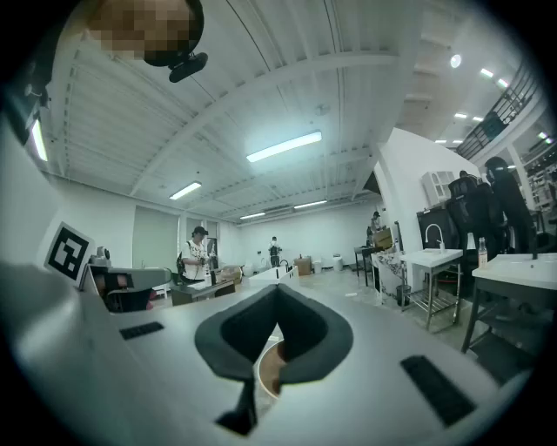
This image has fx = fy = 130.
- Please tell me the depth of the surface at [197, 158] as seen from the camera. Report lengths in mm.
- 2025 millimetres
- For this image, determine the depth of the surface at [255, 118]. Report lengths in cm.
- 150.6 centimetres
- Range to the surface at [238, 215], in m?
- 5.107 metres
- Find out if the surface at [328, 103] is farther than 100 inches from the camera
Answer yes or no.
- no
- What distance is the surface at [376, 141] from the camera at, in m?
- 1.732 metres
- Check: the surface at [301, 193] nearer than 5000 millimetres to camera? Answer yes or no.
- yes
